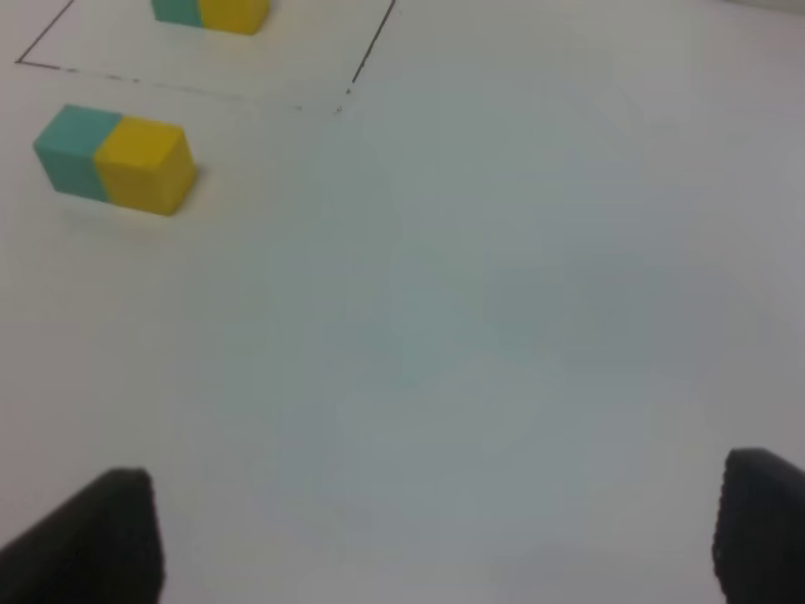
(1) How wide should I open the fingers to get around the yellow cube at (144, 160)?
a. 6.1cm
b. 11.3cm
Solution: a
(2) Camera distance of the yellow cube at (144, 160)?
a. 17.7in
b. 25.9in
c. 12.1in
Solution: a
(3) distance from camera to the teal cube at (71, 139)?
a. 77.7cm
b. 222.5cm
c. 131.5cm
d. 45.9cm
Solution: d
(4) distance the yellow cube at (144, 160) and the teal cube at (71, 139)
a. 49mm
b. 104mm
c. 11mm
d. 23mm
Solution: a
